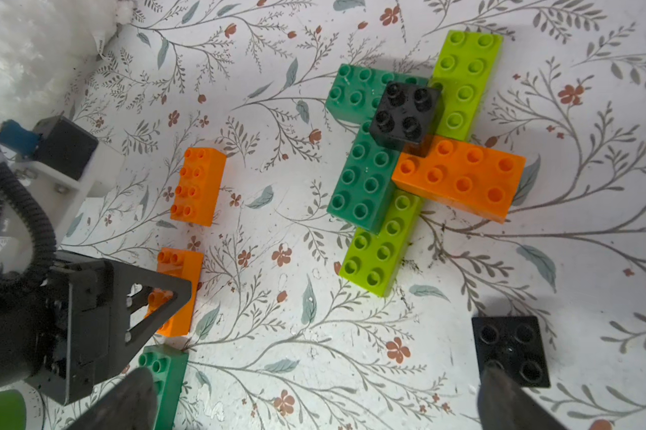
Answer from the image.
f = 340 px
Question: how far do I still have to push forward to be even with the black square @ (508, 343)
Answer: 6.5 centimeters

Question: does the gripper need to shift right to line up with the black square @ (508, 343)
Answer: yes

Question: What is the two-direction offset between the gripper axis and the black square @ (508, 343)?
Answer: right: 9.9 centimeters, then down: 5.5 centimeters

